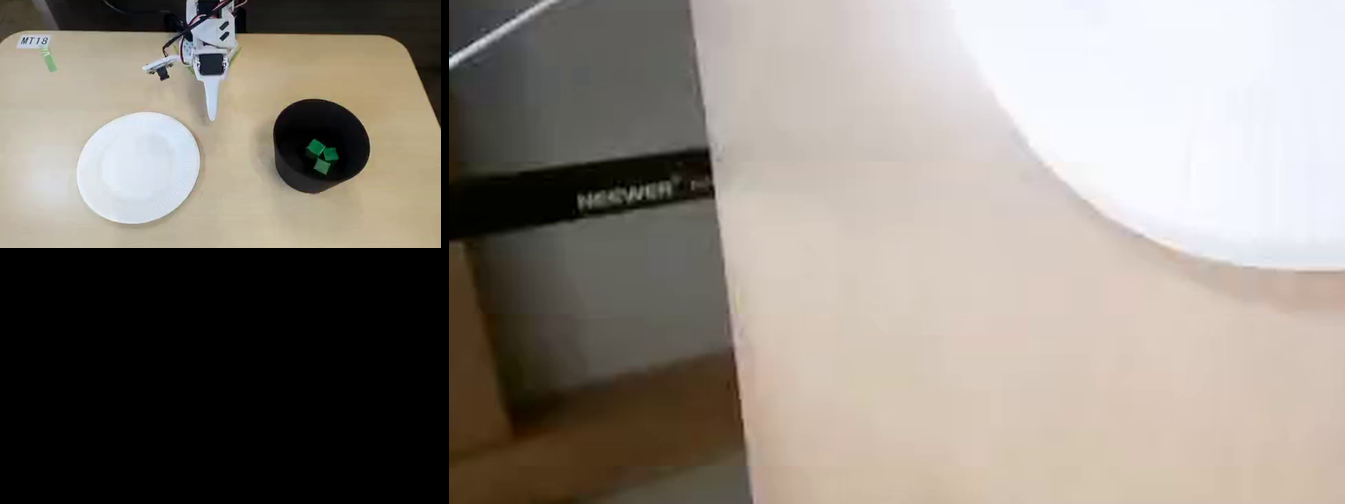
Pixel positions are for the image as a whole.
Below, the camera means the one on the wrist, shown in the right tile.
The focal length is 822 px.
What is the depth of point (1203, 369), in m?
0.152
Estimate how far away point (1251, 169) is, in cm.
12.8
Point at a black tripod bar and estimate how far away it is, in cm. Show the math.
Position in the image: (485, 212)
Edge pixels: (483, 177), (492, 233)
Span in pixels = sqrt((492 - 483)^2 + (233 - 177)^2) = 57 px
Physical span: about 2.6 cm
Distance = focal length * physical span / span in pixels = 822 * 2.6 / 57 = 37.5 cm
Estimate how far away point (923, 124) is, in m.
0.215
